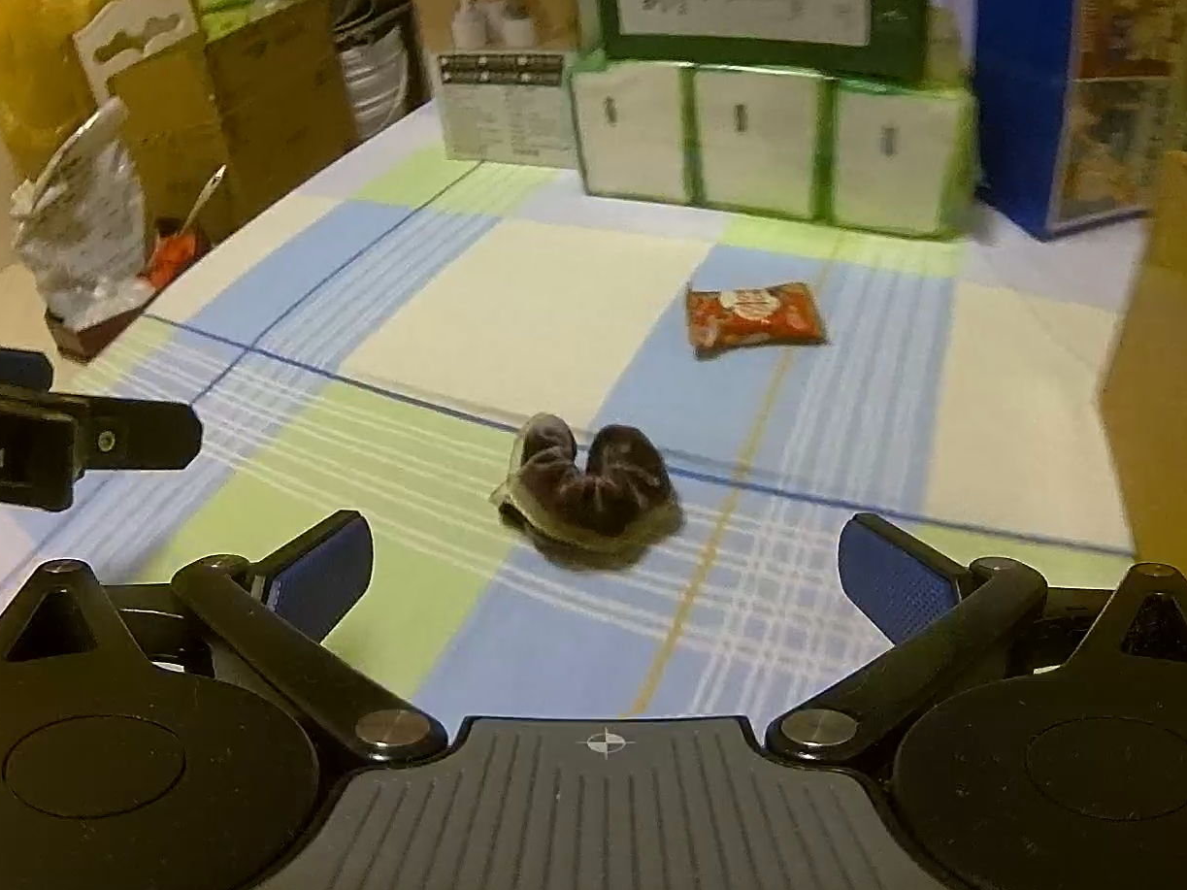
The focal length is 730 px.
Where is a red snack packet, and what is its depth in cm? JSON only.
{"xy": [752, 315], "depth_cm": 34.3}
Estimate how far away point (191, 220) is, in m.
1.041
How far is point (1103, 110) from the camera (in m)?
0.352
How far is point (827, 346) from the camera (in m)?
0.344
